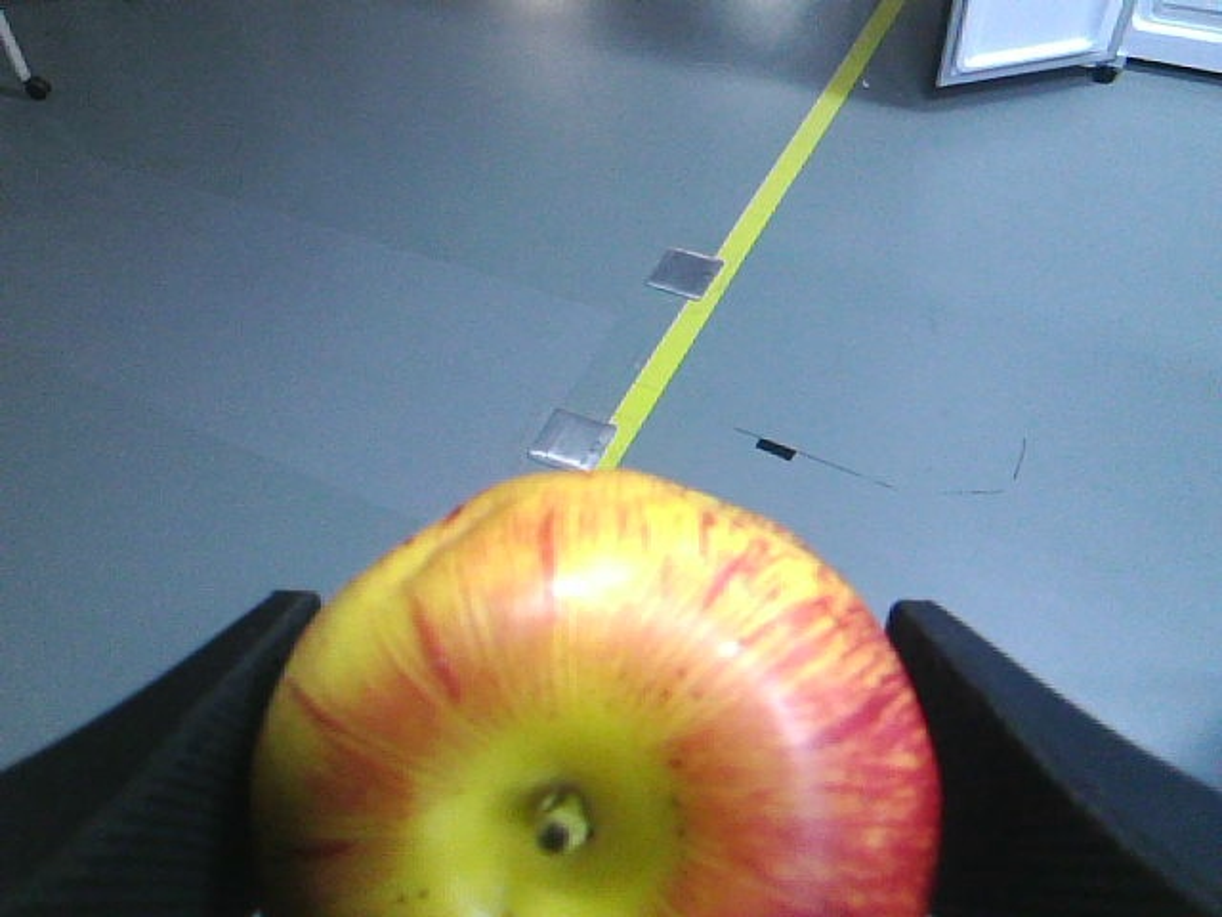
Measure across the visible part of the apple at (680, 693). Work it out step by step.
Real span ≈ 6.8 cm
Opposite edges: (275, 693), (911, 693)
Apparent span = 911 - 275 = 636 px
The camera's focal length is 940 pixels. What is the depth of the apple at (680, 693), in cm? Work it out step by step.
Distance = focal length · real span / apparent span = 940 · 6.8 / 636 = 10.1 cm
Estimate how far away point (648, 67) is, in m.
2.25
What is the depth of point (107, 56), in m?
2.54
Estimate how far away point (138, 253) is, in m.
2.01
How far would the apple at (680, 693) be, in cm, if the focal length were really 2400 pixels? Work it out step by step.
Distance = focal length · real span / apparent span = 2400 · 6.8 / 636 = 25.7 cm
